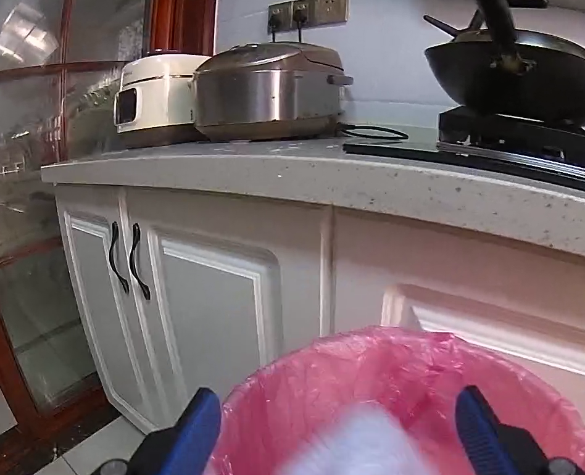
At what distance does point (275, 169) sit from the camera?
348 mm

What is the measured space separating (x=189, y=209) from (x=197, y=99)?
1.127 ft

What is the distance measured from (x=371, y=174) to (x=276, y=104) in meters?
0.438

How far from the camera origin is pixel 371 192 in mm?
294

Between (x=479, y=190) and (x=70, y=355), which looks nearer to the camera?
(x=479, y=190)

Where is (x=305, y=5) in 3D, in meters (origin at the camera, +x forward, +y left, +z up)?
(0.917, -0.016, 0.647)

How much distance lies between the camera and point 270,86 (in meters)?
0.658

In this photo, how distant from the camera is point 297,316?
41.2cm

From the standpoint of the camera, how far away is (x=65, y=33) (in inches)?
33.59

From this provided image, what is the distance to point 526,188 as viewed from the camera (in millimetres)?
224

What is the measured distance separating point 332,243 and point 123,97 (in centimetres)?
73.9

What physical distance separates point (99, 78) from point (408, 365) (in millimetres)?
1167

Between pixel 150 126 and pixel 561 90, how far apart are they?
788mm

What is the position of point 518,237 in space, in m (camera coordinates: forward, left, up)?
(0.232, -0.155, 0.005)

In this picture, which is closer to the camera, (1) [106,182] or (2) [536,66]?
(2) [536,66]

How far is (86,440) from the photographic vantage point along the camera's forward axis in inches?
37.44

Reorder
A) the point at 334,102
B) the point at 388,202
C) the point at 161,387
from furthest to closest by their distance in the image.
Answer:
the point at 334,102 → the point at 161,387 → the point at 388,202

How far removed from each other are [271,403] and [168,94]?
0.771 m

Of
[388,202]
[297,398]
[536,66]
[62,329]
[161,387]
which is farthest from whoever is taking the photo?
[62,329]

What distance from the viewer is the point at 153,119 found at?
808 mm

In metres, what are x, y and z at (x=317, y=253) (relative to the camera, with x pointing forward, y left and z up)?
(0.374, -0.024, -0.016)

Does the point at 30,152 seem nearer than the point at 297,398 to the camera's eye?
No

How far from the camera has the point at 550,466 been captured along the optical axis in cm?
6.0
